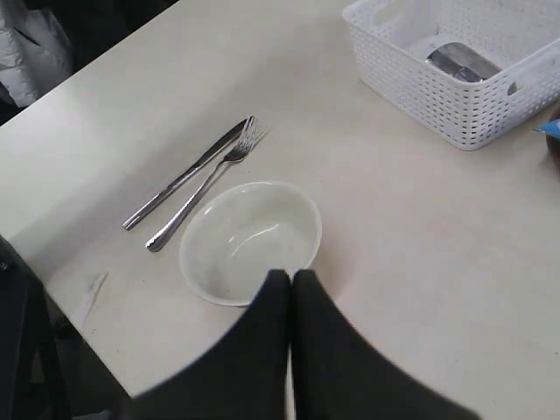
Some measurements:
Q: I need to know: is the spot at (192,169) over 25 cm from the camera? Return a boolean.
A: True
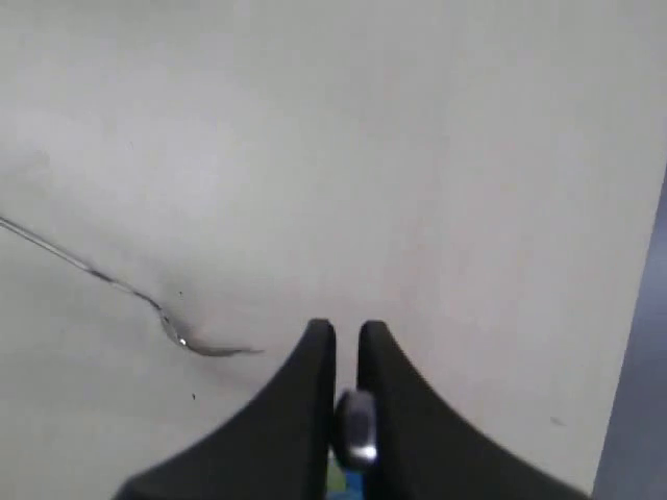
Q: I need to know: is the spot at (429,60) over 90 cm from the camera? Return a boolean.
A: False
